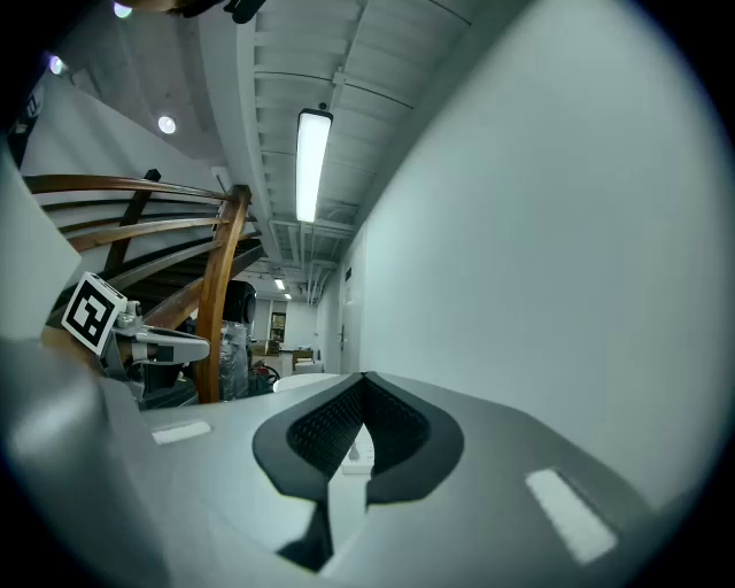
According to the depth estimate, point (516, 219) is 0.354m from the camera.
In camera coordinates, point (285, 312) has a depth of 3.967m.
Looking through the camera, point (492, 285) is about 0.426m away.
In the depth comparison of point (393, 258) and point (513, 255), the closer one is point (513, 255).
